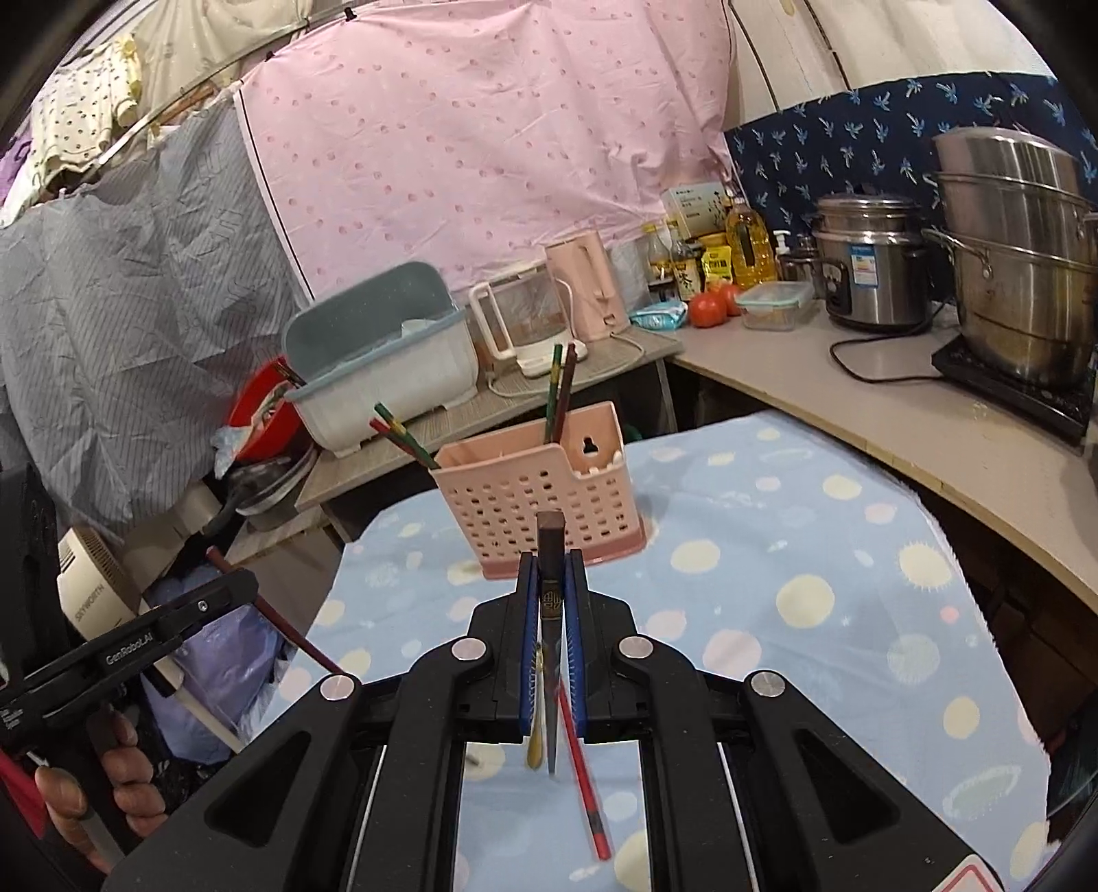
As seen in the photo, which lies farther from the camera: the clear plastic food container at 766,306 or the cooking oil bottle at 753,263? The cooking oil bottle.
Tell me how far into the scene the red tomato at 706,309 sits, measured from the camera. 855 mm.
